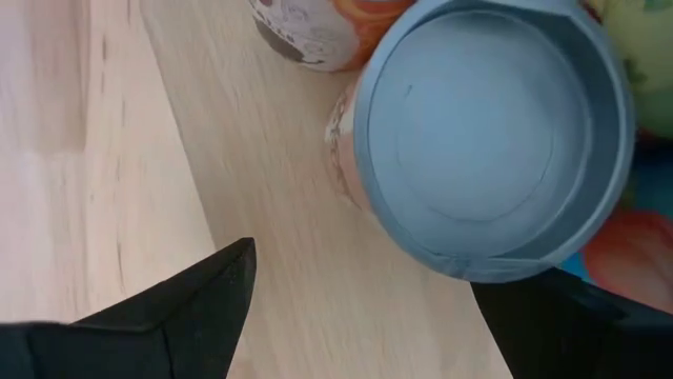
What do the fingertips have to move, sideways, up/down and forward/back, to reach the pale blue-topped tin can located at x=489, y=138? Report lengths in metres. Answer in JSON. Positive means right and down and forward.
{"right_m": 0.027, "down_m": -0.039, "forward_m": -0.013}
